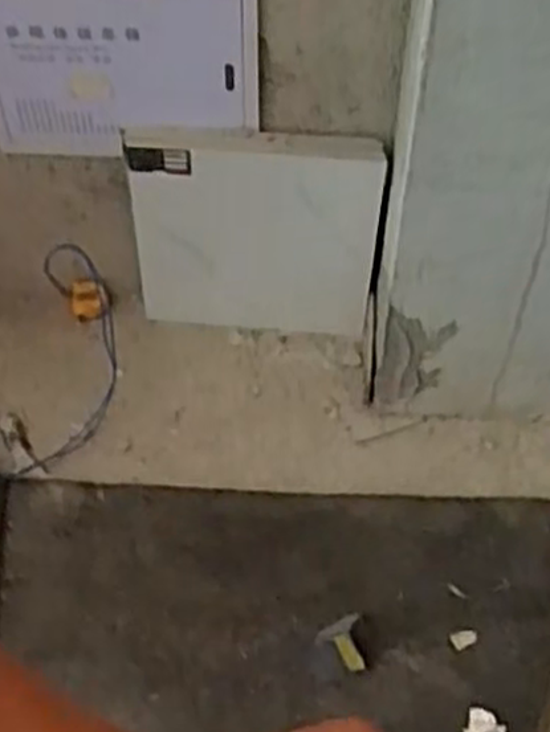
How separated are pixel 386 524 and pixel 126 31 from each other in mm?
840

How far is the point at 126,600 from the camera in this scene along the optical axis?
1457 mm

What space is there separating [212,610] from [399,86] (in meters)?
0.843

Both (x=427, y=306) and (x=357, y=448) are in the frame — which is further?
(x=357, y=448)

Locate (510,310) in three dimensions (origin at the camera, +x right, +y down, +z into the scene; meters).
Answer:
(0.343, -0.081, 1.406)

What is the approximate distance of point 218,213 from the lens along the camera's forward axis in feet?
5.000

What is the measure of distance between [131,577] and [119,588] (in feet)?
0.079

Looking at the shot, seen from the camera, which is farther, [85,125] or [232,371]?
[232,371]

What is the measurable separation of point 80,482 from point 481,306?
682 mm

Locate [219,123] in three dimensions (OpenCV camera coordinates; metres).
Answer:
(-0.088, -0.382, 1.494)

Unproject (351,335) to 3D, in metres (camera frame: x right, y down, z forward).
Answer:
(0.135, -0.054, 1.687)

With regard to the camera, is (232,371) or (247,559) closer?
(247,559)

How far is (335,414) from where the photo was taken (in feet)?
5.301

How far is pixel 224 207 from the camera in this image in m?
1.519

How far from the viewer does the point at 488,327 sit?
144.1cm

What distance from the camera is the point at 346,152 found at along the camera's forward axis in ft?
4.780

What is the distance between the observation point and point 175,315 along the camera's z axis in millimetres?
1677

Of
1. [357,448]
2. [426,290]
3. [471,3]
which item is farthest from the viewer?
[357,448]

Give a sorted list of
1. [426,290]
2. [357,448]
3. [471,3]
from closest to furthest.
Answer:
[471,3] < [426,290] < [357,448]

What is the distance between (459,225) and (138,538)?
68.7 cm

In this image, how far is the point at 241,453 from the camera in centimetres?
157.8

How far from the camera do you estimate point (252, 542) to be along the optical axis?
1.516m

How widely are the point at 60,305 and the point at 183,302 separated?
0.245 meters
